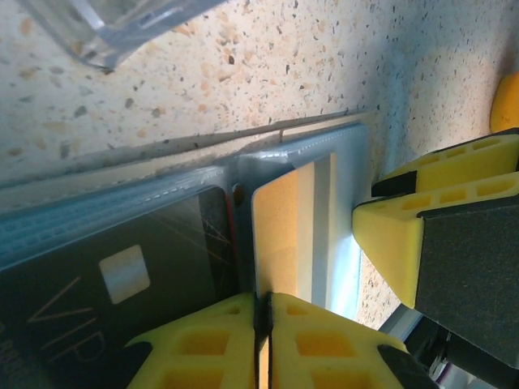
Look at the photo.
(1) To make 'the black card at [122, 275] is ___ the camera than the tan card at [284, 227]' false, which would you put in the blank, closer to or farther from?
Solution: farther from
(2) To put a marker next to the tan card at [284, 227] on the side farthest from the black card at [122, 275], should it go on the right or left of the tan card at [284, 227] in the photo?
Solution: right
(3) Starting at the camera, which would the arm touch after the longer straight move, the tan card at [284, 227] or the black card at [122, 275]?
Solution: the tan card
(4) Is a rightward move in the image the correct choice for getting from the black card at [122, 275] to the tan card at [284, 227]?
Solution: yes
